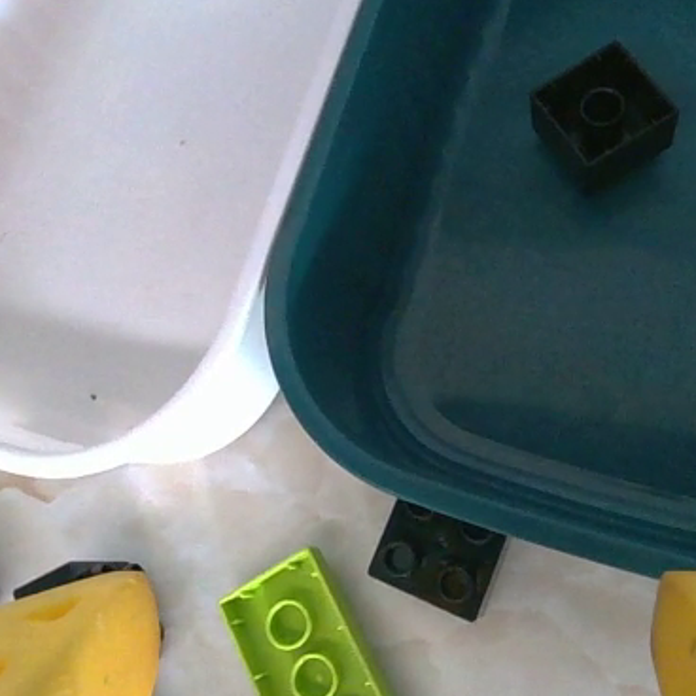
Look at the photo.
- Would turning the camera to the left make the dark teal plastic tray at (647,341) drift toward the edge of the frame?
= yes
- Swinging the camera to the left, is the dark teal plastic tray at (647,341) lost from view later or earlier than the middle of the current shot?
= earlier
